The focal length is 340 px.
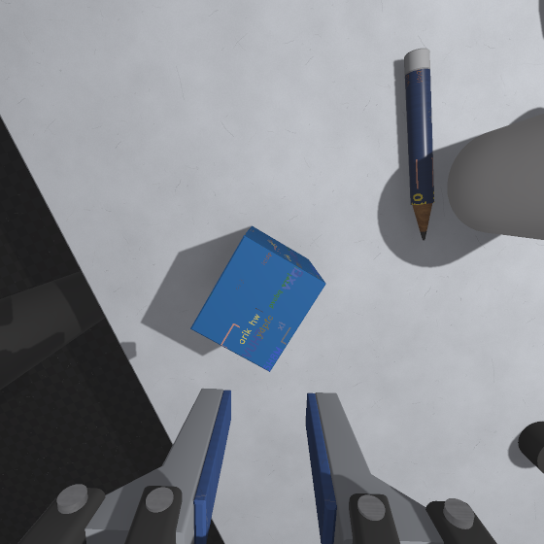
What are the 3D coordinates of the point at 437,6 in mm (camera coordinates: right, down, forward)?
(118, -189, 242)

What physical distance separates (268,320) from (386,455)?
21.3 centimetres

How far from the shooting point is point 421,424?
1.005 feet

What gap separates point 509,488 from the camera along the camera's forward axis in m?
0.320

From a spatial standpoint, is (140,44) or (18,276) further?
(18,276)

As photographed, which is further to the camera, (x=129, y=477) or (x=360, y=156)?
(x=129, y=477)

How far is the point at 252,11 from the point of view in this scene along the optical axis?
0.242m

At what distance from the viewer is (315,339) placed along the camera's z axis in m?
0.290

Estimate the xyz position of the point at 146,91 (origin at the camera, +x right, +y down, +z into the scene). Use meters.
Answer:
(-0.093, -0.133, 0.251)

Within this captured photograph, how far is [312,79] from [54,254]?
38.00 inches

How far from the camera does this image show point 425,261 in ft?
0.911

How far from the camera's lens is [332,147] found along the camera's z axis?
26.0 centimetres

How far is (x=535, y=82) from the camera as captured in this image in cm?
25.2

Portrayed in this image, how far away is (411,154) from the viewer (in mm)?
250

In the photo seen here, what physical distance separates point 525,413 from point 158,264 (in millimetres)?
347

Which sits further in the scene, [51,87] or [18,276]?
[18,276]

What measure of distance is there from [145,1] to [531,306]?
381 mm
